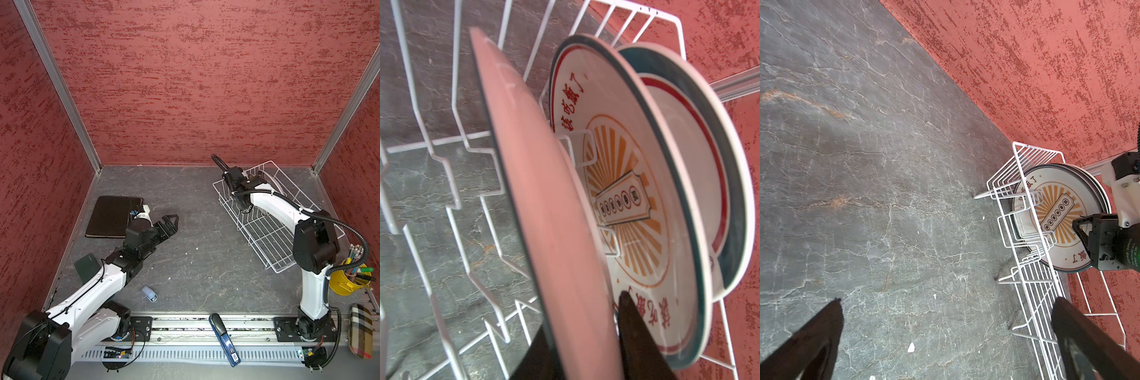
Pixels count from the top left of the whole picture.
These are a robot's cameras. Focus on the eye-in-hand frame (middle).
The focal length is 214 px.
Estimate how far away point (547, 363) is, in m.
0.060
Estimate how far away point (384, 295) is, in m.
0.153
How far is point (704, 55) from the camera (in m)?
0.390
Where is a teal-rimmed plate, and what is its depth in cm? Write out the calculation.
Position in the image: (734, 184)
Edges: (658, 44), (746, 269)
Apparent size = √((746 − 658)² + (269 − 44)²) = 242 px
True size ≈ 12.4 cm
Distance = focal length × true size ÷ apparent size = 214 × 12.4 ÷ 242 = 11.0 cm
